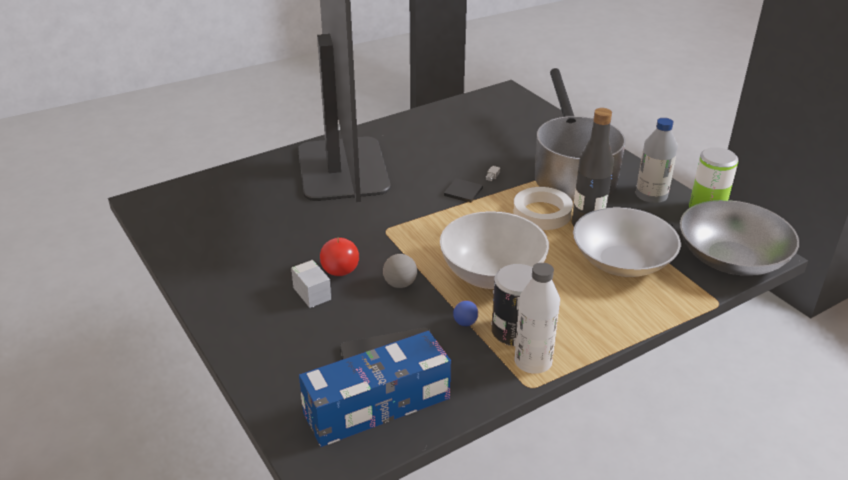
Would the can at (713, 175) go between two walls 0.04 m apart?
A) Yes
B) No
B
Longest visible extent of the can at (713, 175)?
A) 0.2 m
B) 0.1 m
B
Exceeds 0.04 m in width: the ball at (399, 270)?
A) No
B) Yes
B
